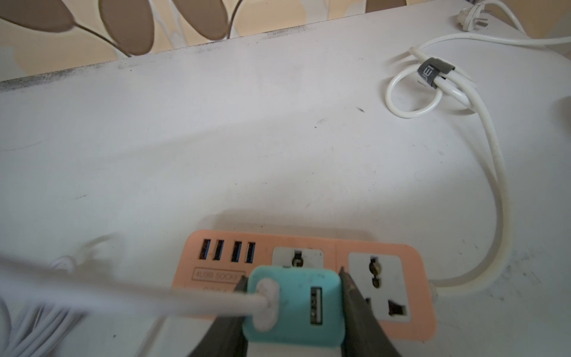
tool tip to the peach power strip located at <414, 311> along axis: 1.1cm
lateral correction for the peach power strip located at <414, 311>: Right
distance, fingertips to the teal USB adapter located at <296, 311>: 2.2cm
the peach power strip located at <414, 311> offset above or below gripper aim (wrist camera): 3.3cm down
